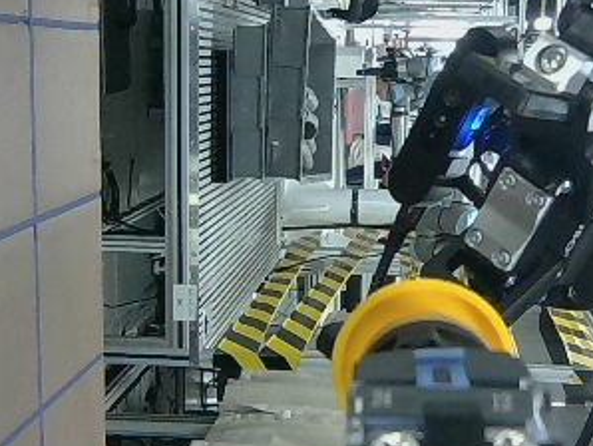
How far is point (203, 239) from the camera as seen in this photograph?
6.873 feet

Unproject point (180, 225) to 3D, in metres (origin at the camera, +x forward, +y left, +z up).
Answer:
(1.986, 0.245, -0.006)

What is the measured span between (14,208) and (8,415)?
0.782ft

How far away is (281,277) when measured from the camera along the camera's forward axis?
2809 millimetres

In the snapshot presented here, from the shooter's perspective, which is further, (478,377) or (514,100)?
(514,100)

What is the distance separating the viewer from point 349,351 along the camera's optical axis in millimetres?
185

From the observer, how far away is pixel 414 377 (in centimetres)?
14.3

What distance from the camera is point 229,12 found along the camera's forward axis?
2.254m

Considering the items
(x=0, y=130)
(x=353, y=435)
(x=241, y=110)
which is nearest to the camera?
(x=353, y=435)

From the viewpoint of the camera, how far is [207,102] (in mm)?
2090

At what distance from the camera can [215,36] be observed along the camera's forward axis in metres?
2.127

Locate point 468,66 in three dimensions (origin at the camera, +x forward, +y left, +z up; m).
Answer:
(0.348, -0.066, 0.060)

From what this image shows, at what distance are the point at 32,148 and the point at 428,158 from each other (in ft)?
2.853

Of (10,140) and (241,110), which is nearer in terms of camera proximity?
(10,140)

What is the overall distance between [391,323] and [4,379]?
0.979m

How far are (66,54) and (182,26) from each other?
707mm

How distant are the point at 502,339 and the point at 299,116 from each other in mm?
2061

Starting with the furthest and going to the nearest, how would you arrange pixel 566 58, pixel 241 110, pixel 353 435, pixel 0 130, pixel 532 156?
pixel 241 110, pixel 0 130, pixel 532 156, pixel 566 58, pixel 353 435

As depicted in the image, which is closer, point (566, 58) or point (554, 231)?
point (566, 58)

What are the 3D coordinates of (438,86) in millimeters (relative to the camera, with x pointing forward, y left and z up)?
(342, -53, 51)

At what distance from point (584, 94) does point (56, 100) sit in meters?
1.007

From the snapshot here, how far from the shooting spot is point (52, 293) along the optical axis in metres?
1.218

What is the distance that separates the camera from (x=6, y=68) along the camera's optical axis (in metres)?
1.054
